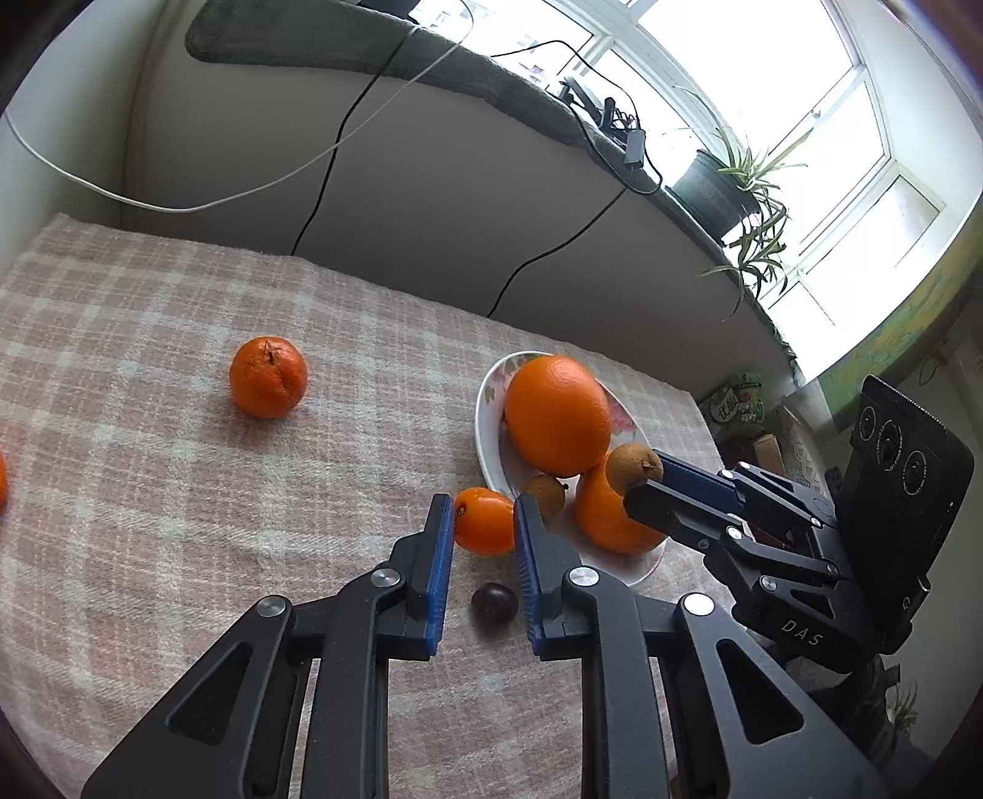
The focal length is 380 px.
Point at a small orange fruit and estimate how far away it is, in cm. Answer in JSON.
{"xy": [486, 521], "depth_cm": 12.7}
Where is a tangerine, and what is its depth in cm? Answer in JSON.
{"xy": [268, 377], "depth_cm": 15.5}
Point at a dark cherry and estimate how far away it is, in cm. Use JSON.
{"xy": [493, 604], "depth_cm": 16.7}
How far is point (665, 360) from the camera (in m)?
0.673
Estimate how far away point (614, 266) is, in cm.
46.1
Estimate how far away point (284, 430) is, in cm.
17.6
